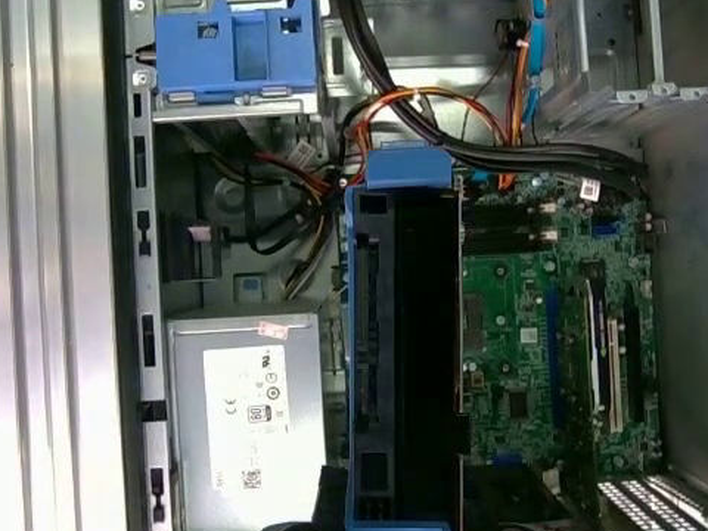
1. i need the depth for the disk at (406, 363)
About 12.7 centimetres.
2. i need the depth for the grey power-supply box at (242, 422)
About 30.9 centimetres.
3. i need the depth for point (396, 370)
About 12.7 centimetres.
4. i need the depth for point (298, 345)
About 30.9 centimetres.
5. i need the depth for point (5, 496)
About 46.8 centimetres.
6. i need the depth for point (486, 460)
About 45.0 centimetres.
